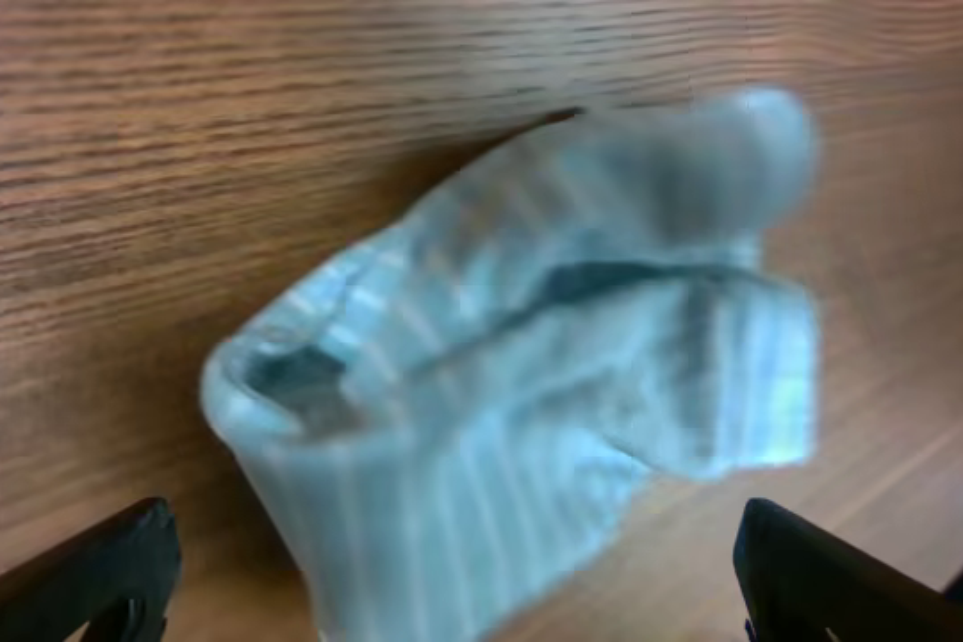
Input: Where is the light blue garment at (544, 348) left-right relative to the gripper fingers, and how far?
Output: Something like 20 mm to the right.
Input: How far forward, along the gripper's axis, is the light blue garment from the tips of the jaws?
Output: 45 mm from the fingertips.
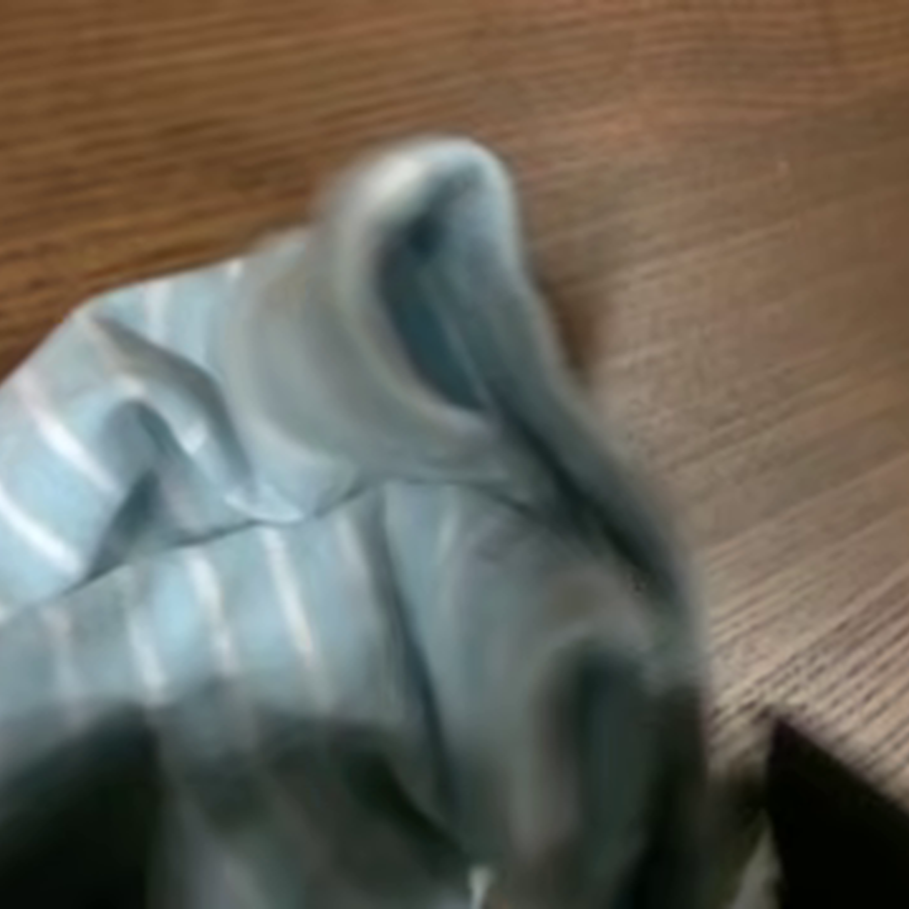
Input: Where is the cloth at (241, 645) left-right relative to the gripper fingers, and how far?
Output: Something like 35 mm to the left.
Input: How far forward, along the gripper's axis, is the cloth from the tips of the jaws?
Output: 31 mm from the fingertips.
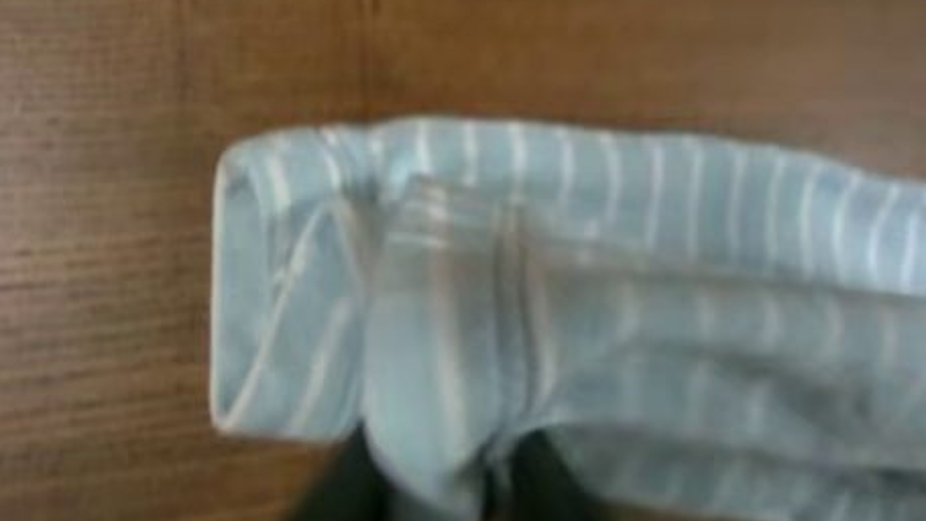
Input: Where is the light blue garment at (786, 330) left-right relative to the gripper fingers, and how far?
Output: Something like 70 mm to the right.
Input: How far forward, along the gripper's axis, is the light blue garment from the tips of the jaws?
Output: 41 mm from the fingertips.
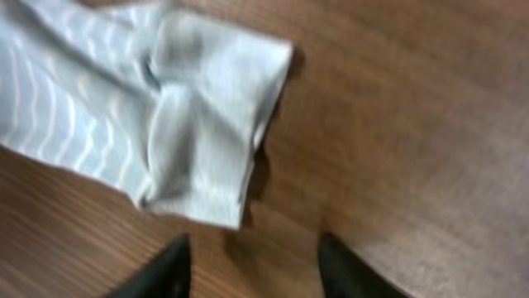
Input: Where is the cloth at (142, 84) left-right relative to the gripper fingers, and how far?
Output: Something like 42 mm to the left.
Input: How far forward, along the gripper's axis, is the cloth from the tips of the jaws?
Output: 24 mm from the fingertips.
